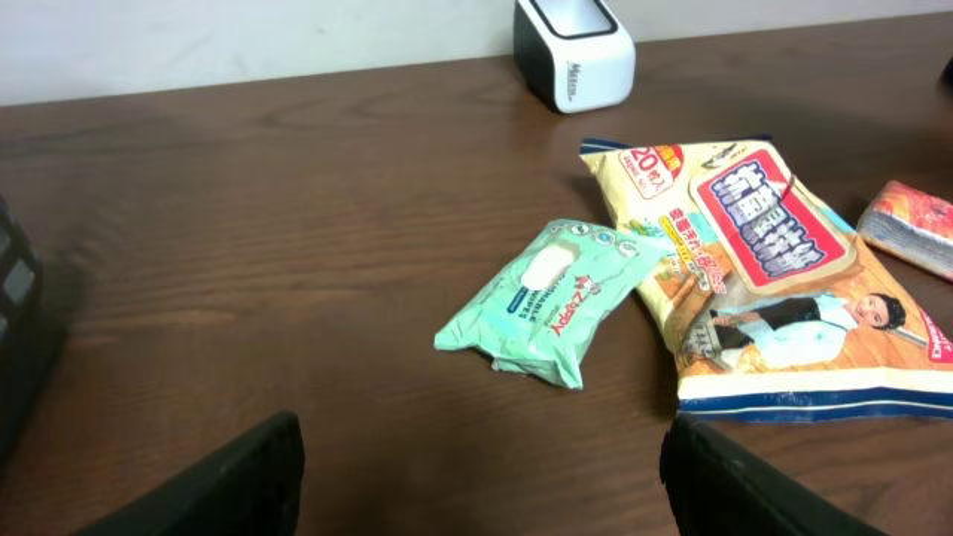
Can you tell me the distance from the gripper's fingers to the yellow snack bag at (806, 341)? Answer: 181 mm
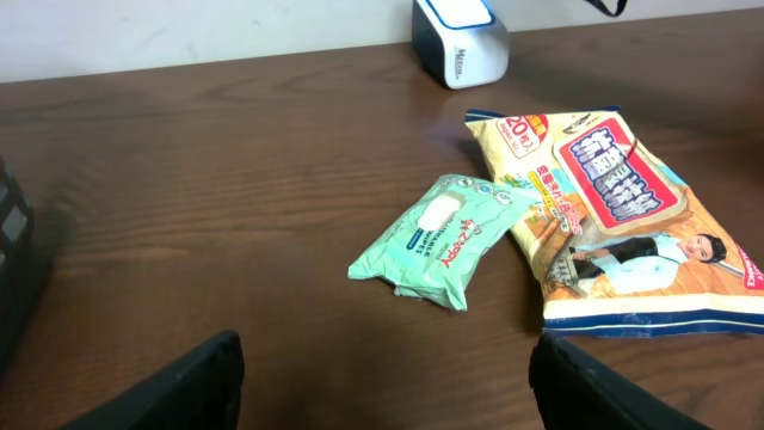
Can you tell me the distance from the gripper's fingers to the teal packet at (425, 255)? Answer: 154 mm
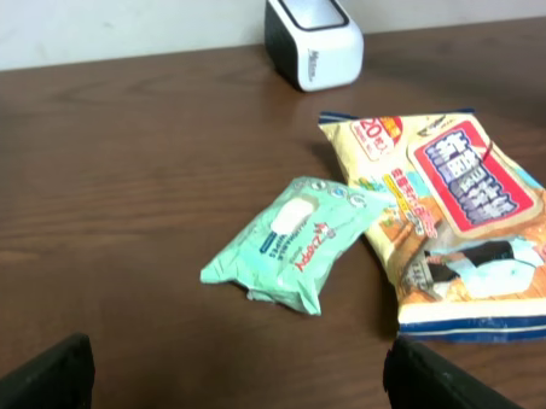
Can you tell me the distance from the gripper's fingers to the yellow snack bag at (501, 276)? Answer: 182 mm
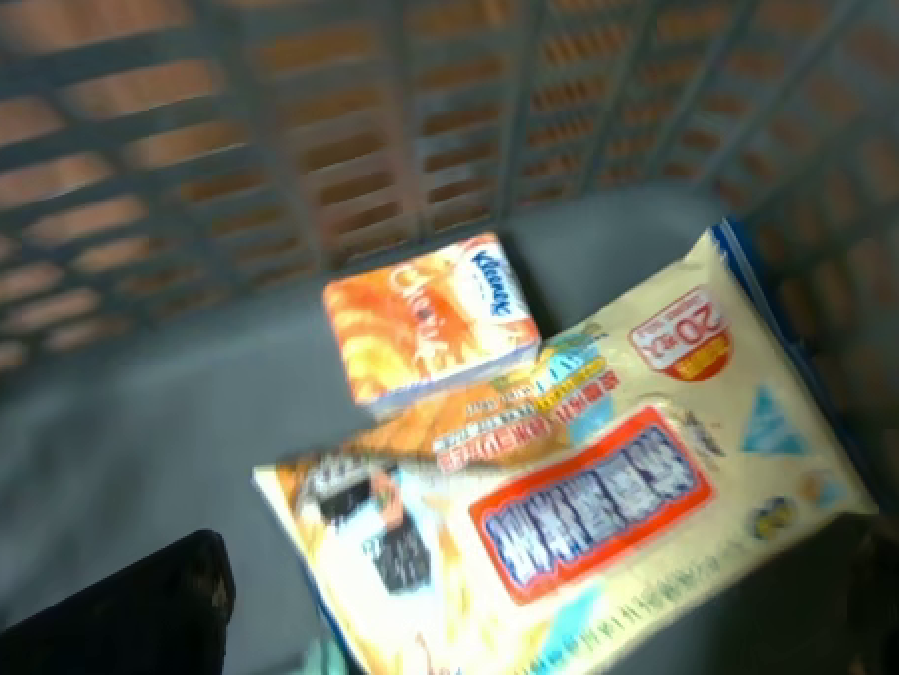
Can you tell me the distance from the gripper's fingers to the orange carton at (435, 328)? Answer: 159 mm
